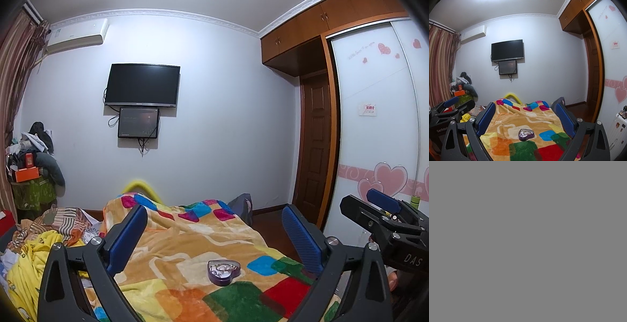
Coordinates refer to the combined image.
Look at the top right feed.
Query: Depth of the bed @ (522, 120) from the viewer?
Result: The camera is 57.9 centimeters from the bed @ (522, 120).
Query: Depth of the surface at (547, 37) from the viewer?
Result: The camera is 165.2 centimeters from the surface at (547, 37).
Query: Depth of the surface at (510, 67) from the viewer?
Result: The camera is 161.4 centimeters from the surface at (510, 67).
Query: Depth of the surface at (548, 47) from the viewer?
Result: The camera is 167.4 centimeters from the surface at (548, 47).
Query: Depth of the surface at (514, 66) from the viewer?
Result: The camera is 161.5 centimeters from the surface at (514, 66).
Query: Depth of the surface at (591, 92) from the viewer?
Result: The camera is 155.4 centimeters from the surface at (591, 92).
